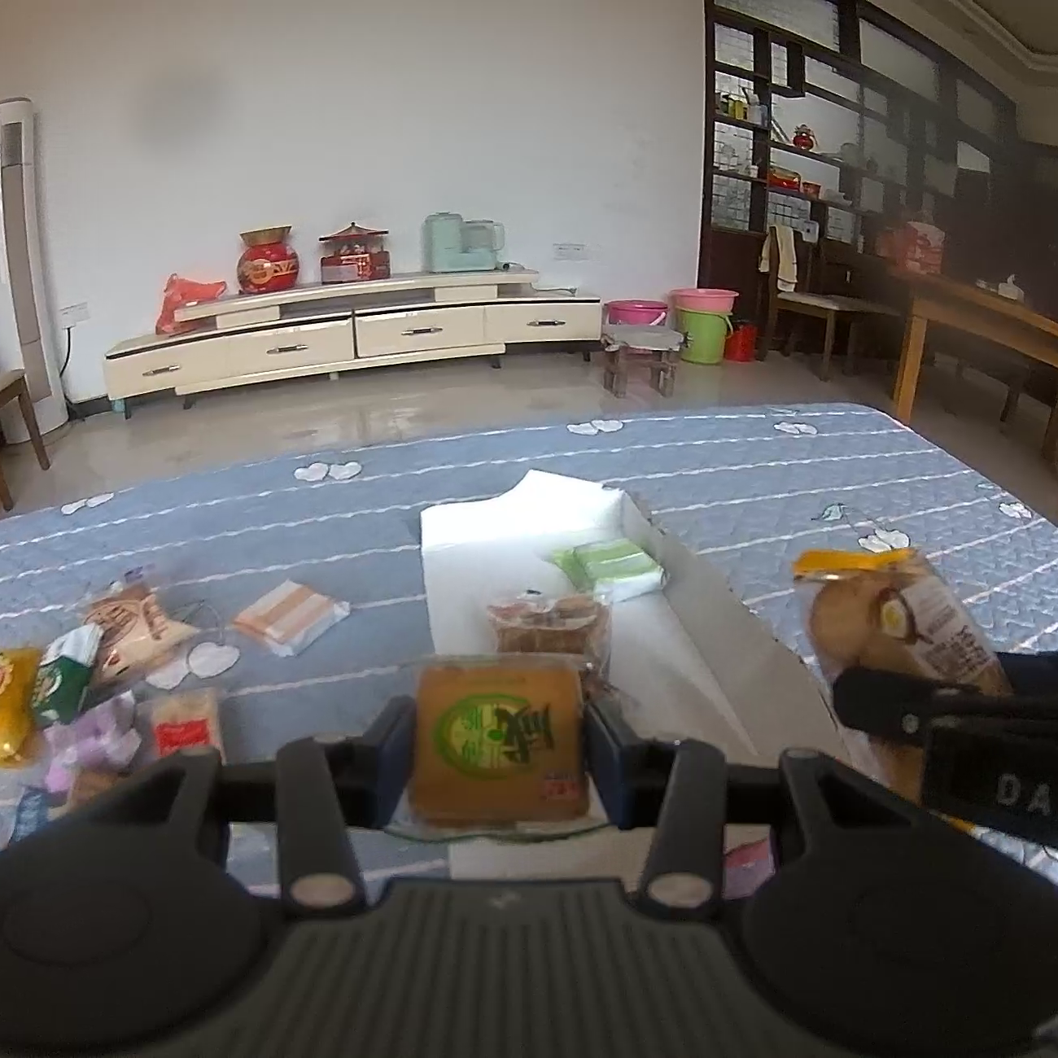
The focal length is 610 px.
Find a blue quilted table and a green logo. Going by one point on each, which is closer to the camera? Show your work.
Blue quilted table: at (833, 489), depth ≈ 58.9 cm
Green logo: at (497, 733), depth ≈ 13.1 cm
Depths: 13.1 < 58.9
Closer: green logo
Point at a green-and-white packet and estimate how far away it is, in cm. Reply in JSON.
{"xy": [609, 566], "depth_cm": 42.5}
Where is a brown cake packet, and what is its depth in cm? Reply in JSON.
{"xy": [548, 623], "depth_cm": 35.5}
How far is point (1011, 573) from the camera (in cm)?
45.7
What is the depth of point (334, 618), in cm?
40.3
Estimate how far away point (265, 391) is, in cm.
261.5
